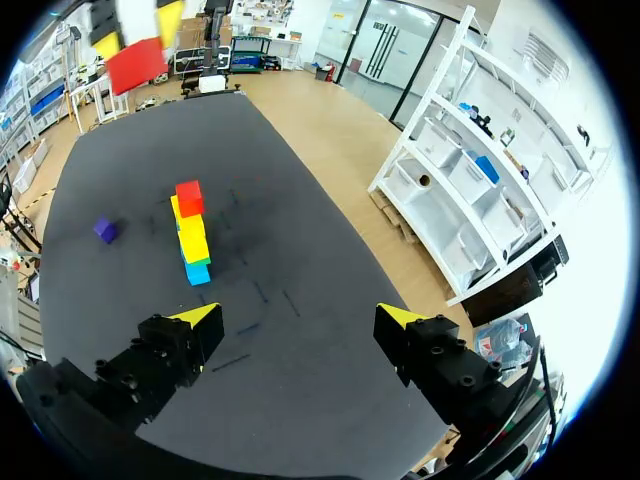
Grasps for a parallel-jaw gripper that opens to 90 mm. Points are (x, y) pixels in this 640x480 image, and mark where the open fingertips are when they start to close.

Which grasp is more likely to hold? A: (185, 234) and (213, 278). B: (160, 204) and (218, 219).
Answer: B

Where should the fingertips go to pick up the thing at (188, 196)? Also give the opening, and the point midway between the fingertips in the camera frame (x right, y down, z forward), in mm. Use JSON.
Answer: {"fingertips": [[160, 219], [221, 212]], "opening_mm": 82, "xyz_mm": [-144, -21, 235]}

